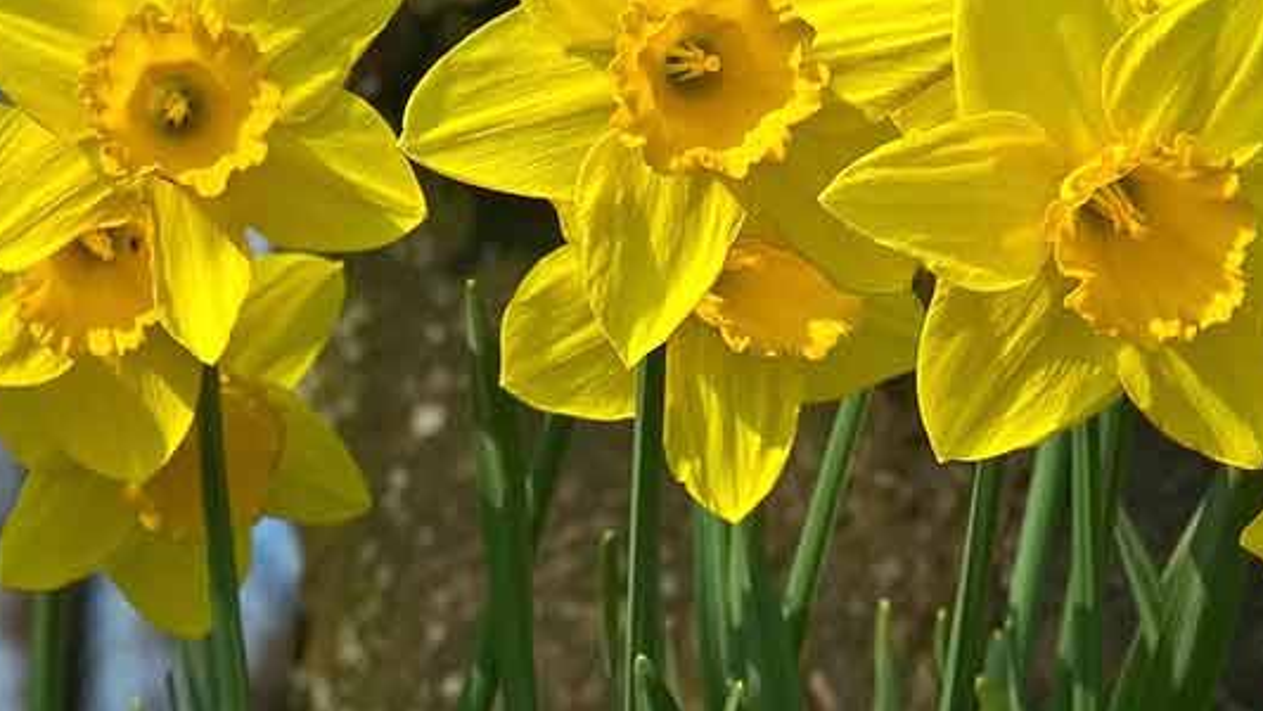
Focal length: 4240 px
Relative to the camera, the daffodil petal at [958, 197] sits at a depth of 71.9 cm.
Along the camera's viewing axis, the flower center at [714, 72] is 74.3 cm out.
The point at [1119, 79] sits 72.8 cm from the camera.
